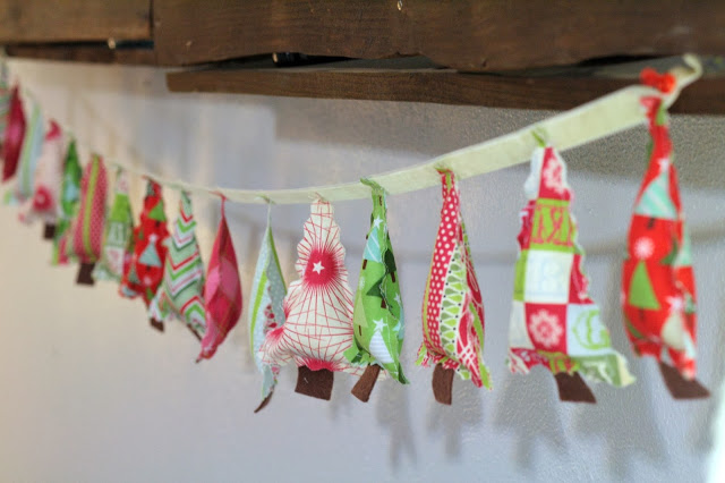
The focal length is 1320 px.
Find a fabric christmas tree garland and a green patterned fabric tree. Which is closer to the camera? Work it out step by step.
Fabric christmas tree garland: at (660, 268), depth ≈ 58.5 cm
Green patterned fabric tree: at (376, 305), depth ≈ 72.1 cm
Compare the depths: 58.5 < 72.1
Answer: fabric christmas tree garland
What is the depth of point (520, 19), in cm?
66.3
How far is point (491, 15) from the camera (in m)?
0.679
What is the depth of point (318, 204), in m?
0.753
